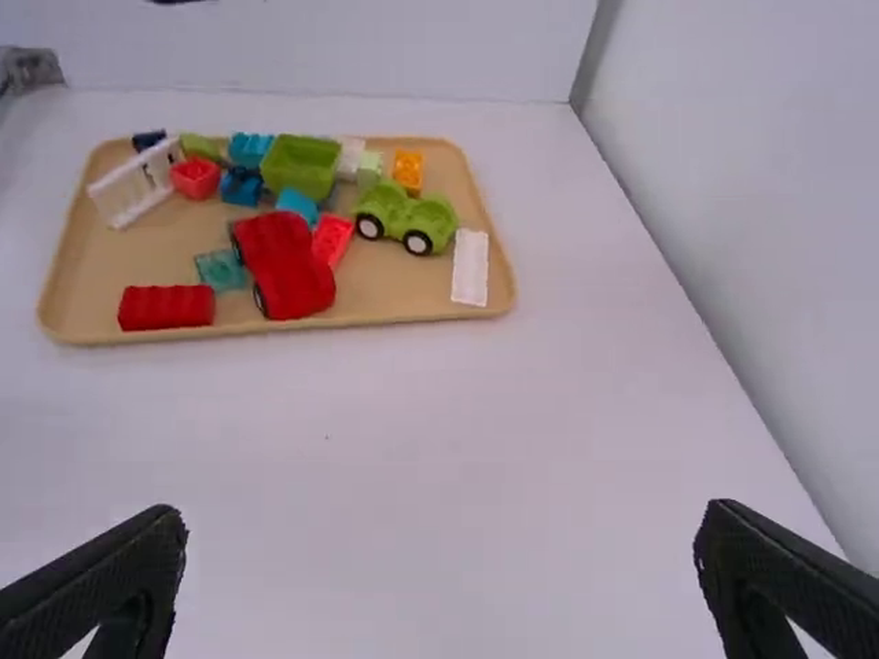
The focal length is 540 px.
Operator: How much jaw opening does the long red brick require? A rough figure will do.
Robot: Approximately 3 centimetres
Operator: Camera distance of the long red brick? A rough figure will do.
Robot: Approximately 40 centimetres
